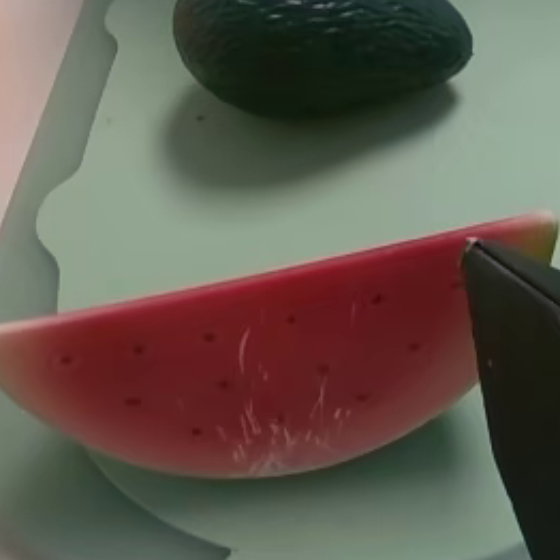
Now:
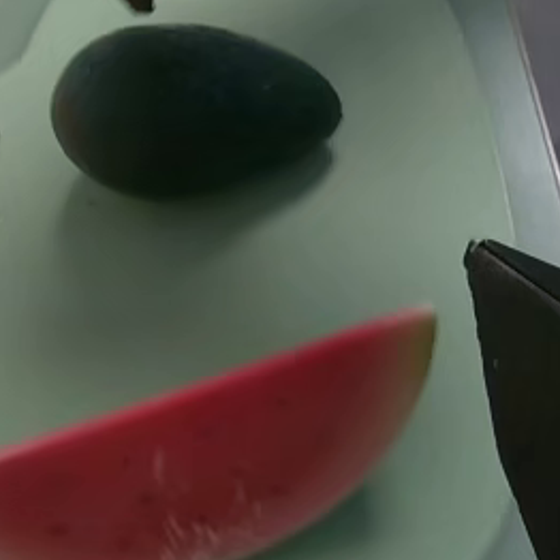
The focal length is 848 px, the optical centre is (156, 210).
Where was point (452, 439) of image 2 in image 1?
hidden
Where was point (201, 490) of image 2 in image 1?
[283, 382]
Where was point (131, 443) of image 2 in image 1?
[218, 320]
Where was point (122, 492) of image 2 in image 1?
[203, 371]
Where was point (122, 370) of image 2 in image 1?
hidden
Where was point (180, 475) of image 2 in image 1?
[263, 362]
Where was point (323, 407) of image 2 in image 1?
[421, 310]
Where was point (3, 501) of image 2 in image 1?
[84, 362]
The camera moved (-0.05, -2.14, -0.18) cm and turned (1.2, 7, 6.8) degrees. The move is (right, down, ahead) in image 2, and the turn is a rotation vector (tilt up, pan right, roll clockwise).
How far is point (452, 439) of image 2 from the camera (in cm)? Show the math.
In image 1: hidden, so can't triangulate
Depth ≈ 22.7 cm
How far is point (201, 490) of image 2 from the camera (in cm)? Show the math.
In image 1: (283, 382)
Lens distortion: small
Corrected for the turn = (283, 382) rotated by (-1.2, -7, -6.8) degrees = (199, 388)
Shift in y = 388 − 490 = -102 px
Pixels from centre = 388 − 210 = 178 px
Depth = (focal length × move down − pixels from centre × move ahead) / shift = (848 × (-2.14) − 178 × (-0.18)) / (-102) = (-1814.72 − (-32.04)) / (-102) = -1782.68 / (-102) = 17.5 cm
